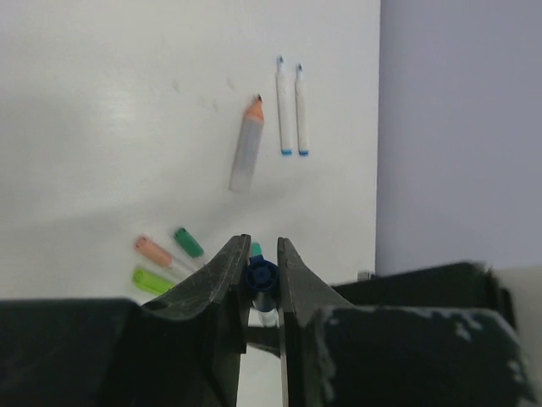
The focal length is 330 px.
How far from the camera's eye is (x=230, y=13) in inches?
12.08

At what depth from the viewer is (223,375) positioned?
75mm

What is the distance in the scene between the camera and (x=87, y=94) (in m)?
0.211

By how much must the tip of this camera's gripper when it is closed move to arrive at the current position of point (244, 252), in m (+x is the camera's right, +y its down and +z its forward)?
(-0.006, 0.000, -0.029)

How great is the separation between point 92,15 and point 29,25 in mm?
39

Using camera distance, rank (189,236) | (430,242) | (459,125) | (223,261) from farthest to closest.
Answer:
(430,242)
(459,125)
(189,236)
(223,261)

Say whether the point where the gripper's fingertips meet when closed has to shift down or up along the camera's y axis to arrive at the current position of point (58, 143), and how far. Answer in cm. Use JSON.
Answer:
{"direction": "up", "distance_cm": 5.4}

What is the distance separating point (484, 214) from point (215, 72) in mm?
605

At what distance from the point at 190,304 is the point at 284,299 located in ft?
0.072

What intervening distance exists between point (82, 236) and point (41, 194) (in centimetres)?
3.7

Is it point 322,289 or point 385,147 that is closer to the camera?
point 322,289

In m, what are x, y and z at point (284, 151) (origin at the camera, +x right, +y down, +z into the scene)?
(0.011, -0.066, 0.399)

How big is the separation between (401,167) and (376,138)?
0.329ft

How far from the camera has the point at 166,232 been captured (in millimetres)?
273

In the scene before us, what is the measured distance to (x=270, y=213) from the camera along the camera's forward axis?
39.3cm

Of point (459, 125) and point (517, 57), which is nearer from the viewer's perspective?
point (517, 57)

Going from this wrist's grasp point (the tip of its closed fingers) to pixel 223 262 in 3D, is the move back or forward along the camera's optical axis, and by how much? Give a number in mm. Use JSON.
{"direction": "back", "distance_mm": 42}

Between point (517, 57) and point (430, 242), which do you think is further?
point (430, 242)

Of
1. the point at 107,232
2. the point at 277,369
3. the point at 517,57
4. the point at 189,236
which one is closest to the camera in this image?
the point at 107,232

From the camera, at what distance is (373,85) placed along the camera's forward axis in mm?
641

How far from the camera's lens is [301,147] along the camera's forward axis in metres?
0.430

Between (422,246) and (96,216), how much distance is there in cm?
69.6

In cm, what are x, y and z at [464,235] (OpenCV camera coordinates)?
(39.6, 6.0, 68.6)

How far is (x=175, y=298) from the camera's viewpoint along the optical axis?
0.078m

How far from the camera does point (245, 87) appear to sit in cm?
33.4

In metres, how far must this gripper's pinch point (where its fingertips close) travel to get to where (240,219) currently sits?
0.204

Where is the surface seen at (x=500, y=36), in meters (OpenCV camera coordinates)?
(0.396, -0.298, 0.573)
